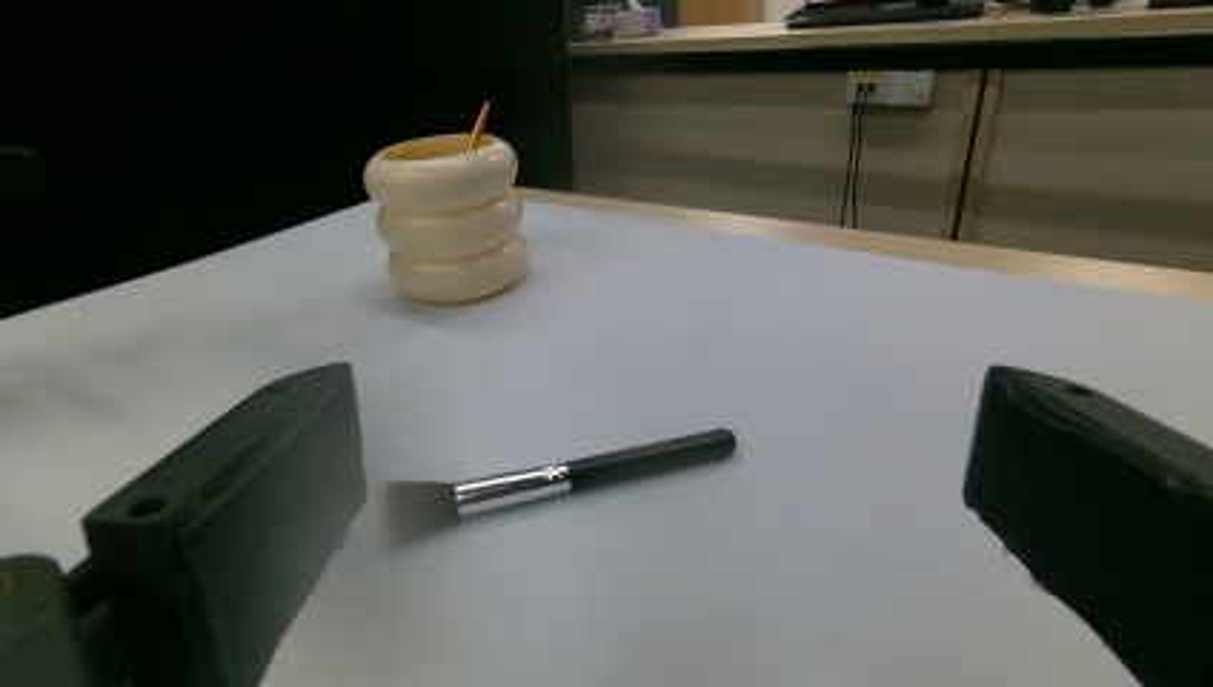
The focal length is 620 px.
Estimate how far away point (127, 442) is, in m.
0.314
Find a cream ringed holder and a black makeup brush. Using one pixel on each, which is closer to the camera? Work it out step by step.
Cream ringed holder: at (447, 216), depth ≈ 39.8 cm
Black makeup brush: at (565, 473), depth ≈ 25.2 cm
Depths: 25.2 < 39.8
Answer: black makeup brush
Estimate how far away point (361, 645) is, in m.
0.201
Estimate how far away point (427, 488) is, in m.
0.251
